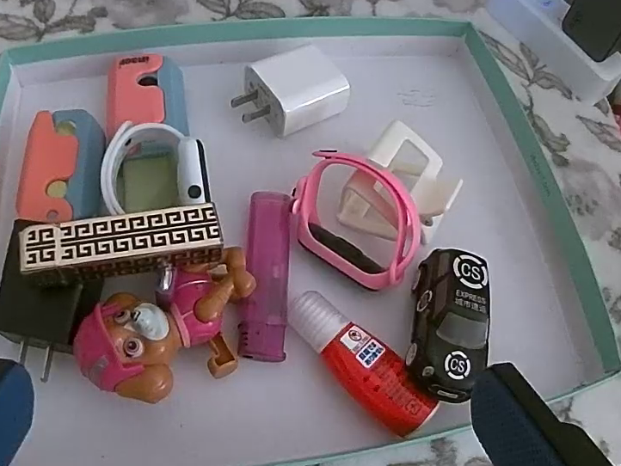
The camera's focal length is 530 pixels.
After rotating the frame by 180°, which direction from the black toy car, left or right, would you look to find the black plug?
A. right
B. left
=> A
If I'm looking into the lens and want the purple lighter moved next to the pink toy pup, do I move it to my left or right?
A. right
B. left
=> A
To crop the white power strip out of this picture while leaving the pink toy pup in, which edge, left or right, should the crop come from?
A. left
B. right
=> B
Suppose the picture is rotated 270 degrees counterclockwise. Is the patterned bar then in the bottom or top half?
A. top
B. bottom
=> A
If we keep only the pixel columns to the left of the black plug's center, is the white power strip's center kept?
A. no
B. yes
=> A
